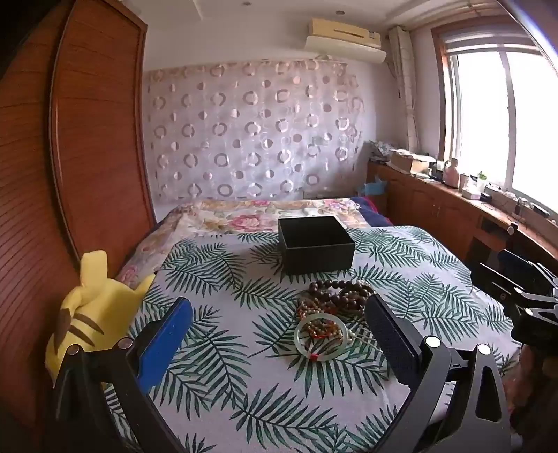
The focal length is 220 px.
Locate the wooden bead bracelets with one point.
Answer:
(344, 294)

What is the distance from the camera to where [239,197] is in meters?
2.221

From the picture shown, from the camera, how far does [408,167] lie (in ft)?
5.089

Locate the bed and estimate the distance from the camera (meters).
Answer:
(216, 335), 0.266 meters

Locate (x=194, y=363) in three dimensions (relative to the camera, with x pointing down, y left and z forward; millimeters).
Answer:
(159, 106, 222)

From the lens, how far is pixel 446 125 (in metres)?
1.331

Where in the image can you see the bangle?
(323,336)

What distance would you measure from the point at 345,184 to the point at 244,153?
3.727ft

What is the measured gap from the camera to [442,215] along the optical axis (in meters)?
1.221

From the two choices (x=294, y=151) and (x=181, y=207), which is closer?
(x=181, y=207)

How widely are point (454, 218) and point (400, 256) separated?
117.8cm

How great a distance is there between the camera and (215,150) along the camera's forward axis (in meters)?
1.957

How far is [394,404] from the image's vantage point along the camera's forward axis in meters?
0.160

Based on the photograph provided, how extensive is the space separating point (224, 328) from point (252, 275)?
0.414 feet

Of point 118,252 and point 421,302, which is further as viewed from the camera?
point 118,252

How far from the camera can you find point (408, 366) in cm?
5.9

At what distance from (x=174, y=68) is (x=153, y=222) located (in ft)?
5.389

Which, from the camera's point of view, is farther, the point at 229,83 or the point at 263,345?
the point at 229,83

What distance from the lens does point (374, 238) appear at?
0.497 m

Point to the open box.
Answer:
[316,246]

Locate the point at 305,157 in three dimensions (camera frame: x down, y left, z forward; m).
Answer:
(-0.833, -0.282, 2.111)

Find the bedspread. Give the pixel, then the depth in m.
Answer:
(216, 279), 0.375 m

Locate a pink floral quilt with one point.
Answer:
(244, 216)
